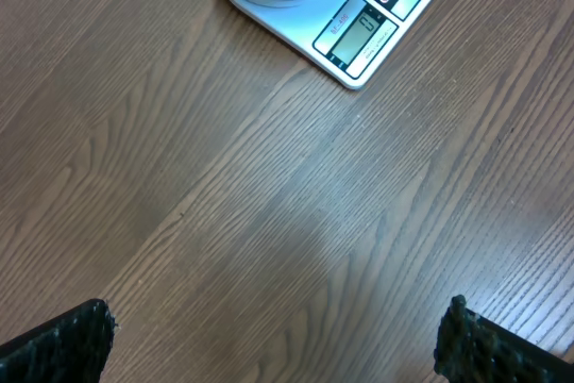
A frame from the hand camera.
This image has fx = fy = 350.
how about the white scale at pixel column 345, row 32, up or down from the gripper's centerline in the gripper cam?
up
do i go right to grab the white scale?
yes
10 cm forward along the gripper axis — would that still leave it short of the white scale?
yes
